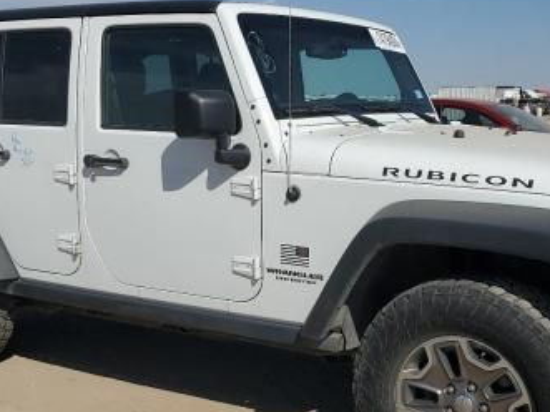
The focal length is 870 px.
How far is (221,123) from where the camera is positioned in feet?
12.1

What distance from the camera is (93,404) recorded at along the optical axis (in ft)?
15.4

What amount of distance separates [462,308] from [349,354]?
840mm

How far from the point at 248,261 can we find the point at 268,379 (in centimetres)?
138

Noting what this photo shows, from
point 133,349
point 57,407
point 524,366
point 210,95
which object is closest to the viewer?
point 524,366

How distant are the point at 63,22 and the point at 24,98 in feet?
1.58

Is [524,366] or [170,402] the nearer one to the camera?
[524,366]

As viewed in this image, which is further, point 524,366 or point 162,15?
point 162,15

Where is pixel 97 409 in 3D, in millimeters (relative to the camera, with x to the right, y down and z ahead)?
(-941, 1078, 4609)

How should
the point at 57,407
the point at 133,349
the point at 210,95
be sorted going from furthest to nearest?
the point at 133,349, the point at 57,407, the point at 210,95

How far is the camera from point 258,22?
13.3ft

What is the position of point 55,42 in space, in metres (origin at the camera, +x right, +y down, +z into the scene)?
(-1.12, -0.83, 4.60)

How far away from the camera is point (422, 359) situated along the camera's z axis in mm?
3393

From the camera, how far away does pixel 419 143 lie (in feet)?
12.0

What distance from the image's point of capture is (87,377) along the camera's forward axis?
5116mm

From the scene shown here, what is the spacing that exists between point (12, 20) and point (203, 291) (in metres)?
1.90

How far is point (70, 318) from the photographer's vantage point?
21.4ft

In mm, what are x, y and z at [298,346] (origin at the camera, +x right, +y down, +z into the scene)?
(100, 602, 3712)

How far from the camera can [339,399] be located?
4.70 metres

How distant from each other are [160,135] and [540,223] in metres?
1.84

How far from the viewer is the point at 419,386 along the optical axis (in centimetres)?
340

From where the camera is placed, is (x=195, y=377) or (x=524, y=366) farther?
(x=195, y=377)

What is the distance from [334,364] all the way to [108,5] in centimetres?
238
